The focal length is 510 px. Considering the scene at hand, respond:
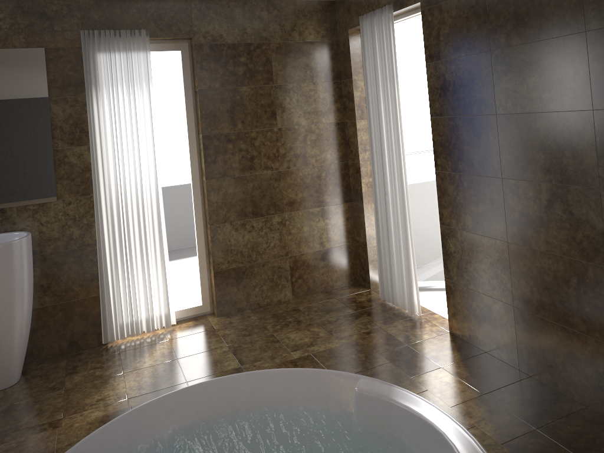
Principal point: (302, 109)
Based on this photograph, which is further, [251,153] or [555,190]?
[251,153]

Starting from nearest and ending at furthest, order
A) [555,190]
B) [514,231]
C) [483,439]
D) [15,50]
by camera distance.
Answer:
[483,439], [555,190], [514,231], [15,50]

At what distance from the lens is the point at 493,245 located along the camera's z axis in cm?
294

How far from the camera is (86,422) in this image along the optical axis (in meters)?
2.47

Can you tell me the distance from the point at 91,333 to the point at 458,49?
317 cm

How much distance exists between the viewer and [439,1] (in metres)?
3.21

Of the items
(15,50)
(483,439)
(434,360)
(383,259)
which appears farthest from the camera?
(383,259)

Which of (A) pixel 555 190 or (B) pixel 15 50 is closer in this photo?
(A) pixel 555 190

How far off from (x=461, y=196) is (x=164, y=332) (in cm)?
237

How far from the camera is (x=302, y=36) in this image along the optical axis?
436 cm

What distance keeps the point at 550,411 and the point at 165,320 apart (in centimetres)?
256

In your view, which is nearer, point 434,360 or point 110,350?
point 434,360

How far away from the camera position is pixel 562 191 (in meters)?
2.49

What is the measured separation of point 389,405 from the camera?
2.30 m

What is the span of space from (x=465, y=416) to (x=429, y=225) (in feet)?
6.25

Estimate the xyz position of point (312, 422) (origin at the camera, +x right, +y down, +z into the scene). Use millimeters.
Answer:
(48, 1471, 2393)

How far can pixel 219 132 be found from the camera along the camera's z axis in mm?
4042

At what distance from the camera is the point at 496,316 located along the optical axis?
297 cm

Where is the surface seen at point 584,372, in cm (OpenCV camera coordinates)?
(136, 127, 245)

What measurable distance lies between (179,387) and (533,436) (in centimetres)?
188

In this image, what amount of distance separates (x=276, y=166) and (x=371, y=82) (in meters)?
1.04

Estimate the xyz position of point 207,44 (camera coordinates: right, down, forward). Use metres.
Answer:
(-0.75, -0.51, 4.03)

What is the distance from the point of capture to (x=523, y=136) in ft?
8.81
